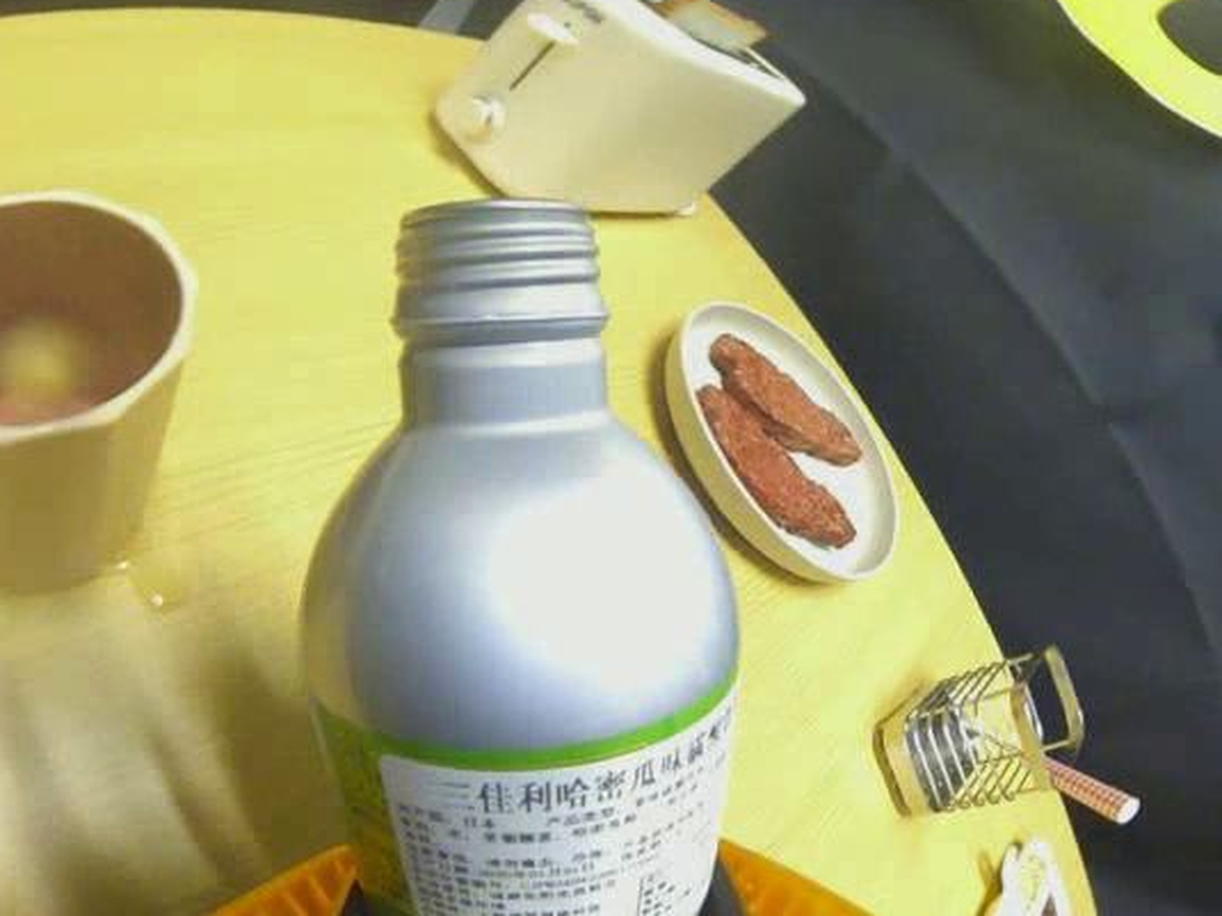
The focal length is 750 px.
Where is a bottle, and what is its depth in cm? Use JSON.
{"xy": [526, 624], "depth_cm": 8.0}
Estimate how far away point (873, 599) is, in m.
0.431
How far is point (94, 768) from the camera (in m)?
0.196
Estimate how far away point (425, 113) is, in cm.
45.0
